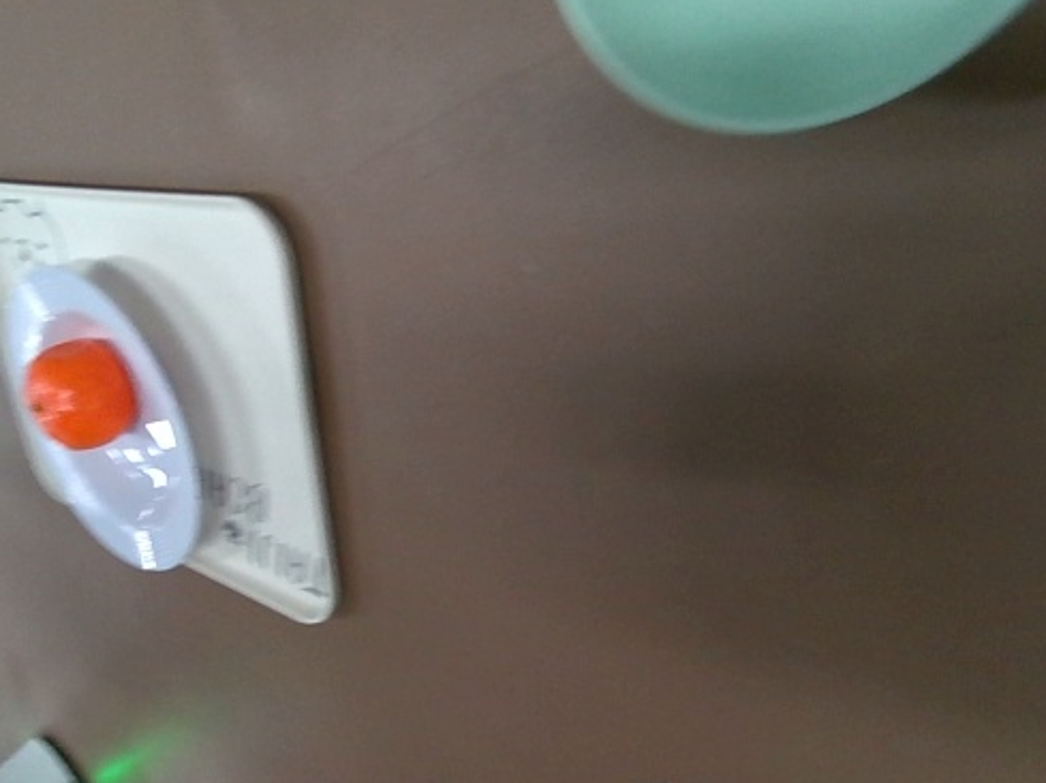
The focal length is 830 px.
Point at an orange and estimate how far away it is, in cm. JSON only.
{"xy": [78, 386], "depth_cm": 53.9}
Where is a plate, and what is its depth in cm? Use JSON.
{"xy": [129, 488], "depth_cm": 64.6}
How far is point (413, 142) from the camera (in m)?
0.353
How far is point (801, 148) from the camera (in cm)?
25.9
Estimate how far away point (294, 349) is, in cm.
45.3
